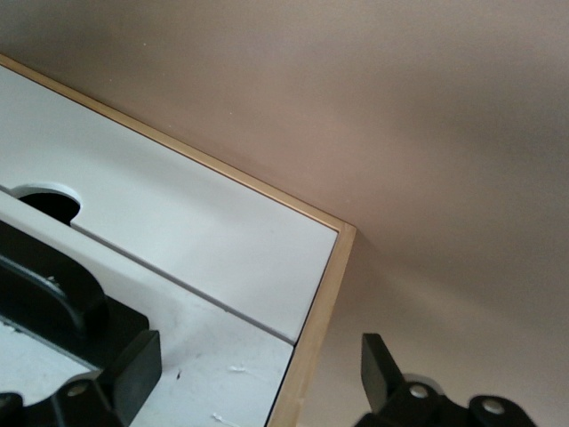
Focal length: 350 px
> In this picture, how far from the camera is the spot at pixel x=284, y=233, in cm?
23.5cm from the camera.
> How far would I have to move to get from the spot at pixel x=265, y=295 to the spot at pixel x=114, y=380 in a straight line, in cm?
That's roughly 9.6cm.
> Can you tell how far the spot at pixel x=268, y=84 is from the camera, in cm?
22.1cm or so.
> How much farther away does the spot at pixel x=332, y=125 sit than the spot at pixel x=114, y=380, in cm?
10.9cm farther.
> How far away does the spot at pixel x=265, y=295 sit from the point where this was shot, in cm?
Around 19.8cm.
> How far does the spot at pixel x=392, y=221 lie from the point of view of this shot, in cm?
That's 24.7cm.
> Estimate the distance that separates the spot at pixel x=392, y=221 and the spot at pixel x=284, y=233. (in cm)
roughly 7.8cm
> What is the distance between the camera and the spot at pixel x=45, y=137, in cm?
Around 22.7cm.
